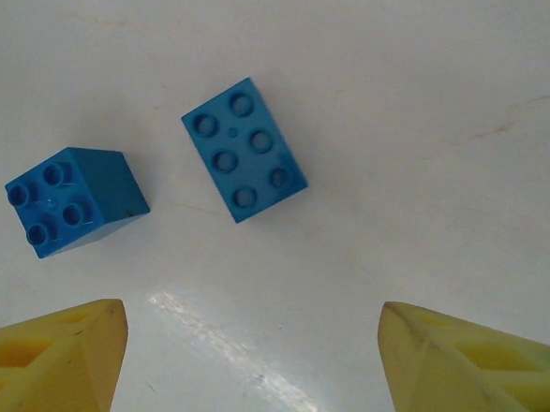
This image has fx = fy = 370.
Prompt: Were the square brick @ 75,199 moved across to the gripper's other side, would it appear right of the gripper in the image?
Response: Yes

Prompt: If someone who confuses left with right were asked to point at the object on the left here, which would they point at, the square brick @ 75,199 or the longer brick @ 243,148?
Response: The longer brick

